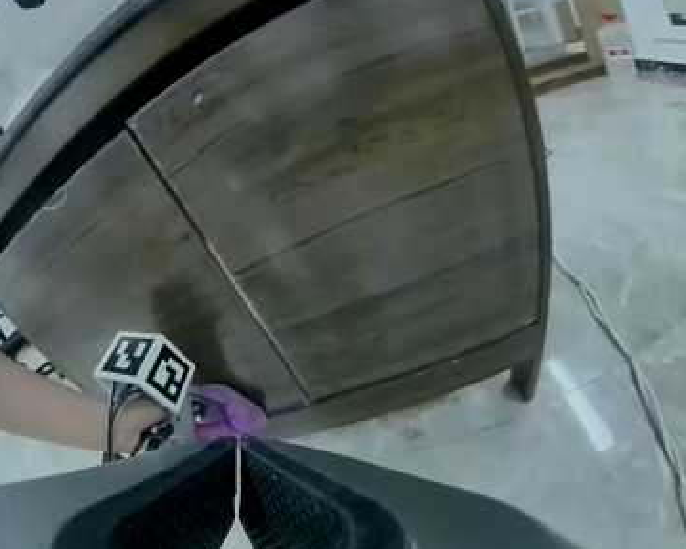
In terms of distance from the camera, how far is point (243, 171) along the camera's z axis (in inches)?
10.11

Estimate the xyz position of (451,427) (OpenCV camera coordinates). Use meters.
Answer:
(0.229, 0.289, 0.549)

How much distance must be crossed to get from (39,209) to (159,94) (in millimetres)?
204

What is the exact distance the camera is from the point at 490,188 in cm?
31.2

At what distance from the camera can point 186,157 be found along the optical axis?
23.8 cm

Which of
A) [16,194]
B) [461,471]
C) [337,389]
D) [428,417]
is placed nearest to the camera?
[16,194]

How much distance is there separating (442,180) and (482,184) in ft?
0.155

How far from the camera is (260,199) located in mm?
273

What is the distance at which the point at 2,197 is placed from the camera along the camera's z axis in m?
0.182

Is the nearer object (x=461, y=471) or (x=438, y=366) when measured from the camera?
(x=438, y=366)

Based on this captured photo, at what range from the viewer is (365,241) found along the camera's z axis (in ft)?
1.038

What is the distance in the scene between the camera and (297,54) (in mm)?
221

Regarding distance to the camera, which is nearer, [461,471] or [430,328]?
[430,328]

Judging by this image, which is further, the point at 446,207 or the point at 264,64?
the point at 446,207

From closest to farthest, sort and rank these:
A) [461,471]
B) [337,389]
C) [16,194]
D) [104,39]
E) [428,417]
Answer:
[104,39] → [16,194] → [337,389] → [461,471] → [428,417]

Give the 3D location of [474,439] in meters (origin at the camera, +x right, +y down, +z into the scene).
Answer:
(0.271, 0.302, 0.527)

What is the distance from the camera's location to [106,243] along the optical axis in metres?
0.251

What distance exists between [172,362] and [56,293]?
212 mm

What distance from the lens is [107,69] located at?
175 mm

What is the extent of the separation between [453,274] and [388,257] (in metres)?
0.086

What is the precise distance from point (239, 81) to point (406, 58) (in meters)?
0.148

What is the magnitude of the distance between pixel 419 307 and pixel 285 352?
0.178 m

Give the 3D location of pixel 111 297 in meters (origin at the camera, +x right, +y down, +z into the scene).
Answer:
(-0.285, 0.026, 0.282)
